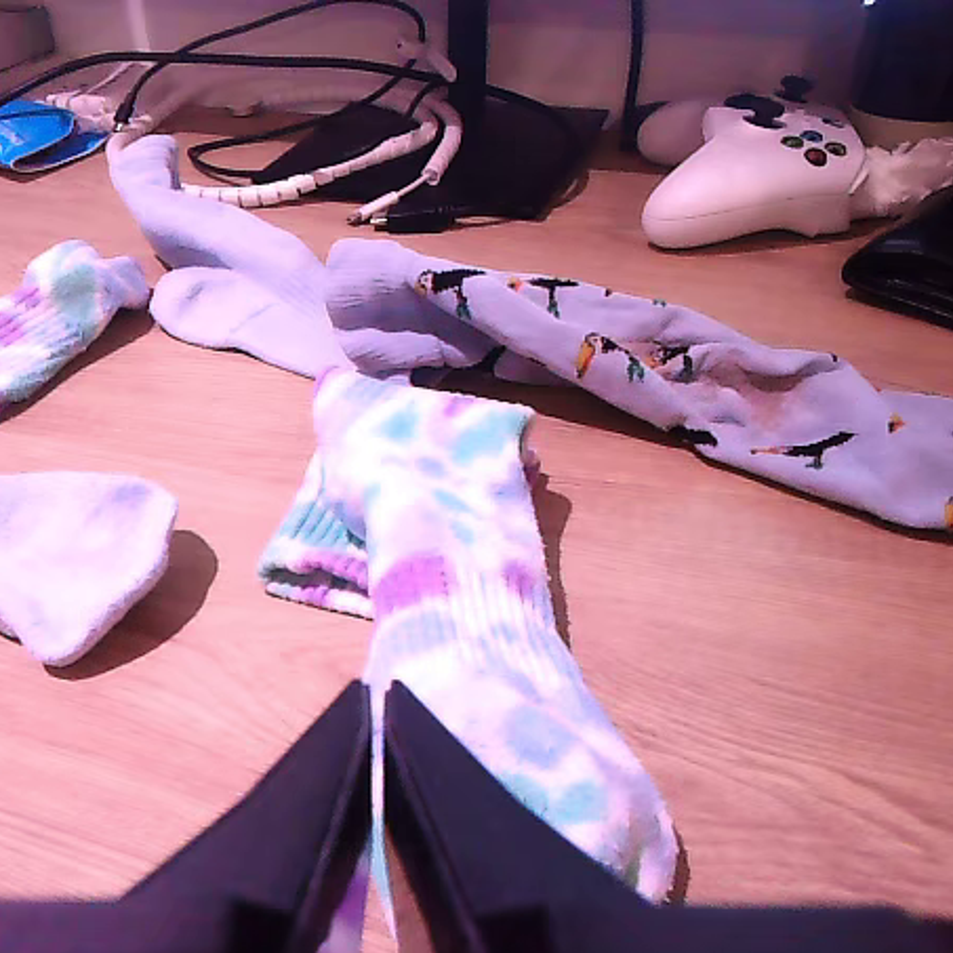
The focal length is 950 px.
**Question:** the spot where the white game controller at (775, 167) is: what camera-relative move (left/right, up/down, forward/back) gets the white sock at (45, 556) there? I need it in metres. Count right and up and forward as positive.
**Answer:** (0.295, 0.179, 0.168)

**Question:** Quick check: is the white game controller narrow enough for fingers that open to 0.04 m? Reply YES or NO.
**Answer:** NO.

